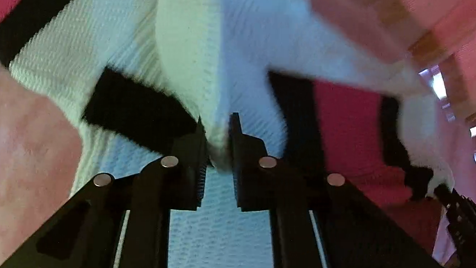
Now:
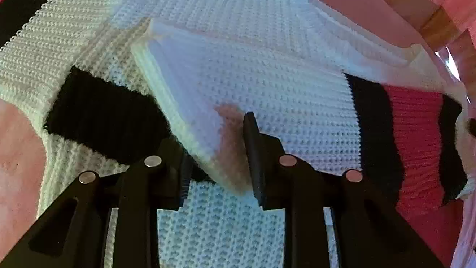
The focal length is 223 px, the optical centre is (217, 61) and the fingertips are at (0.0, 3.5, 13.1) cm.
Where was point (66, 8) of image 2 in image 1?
[95, 7]
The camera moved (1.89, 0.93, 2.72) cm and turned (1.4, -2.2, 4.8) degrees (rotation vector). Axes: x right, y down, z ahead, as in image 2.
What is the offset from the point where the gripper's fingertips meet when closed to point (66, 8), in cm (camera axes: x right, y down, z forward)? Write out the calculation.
Same point in image 1: (95, 7)
Lens distortion: too large to triangulate
Estimated depth ≈ 14.3 cm
Right of the camera ≈ -11.9 cm
Down from the camera ≈ -4.2 cm
From the fingertips = (right, down, depth) - fingertips = (-11.9, -4.2, 14.3) - (0.0, 3.5, 13.1) = (-11.9, -7.7, 1.2) cm
Between the fingers? no
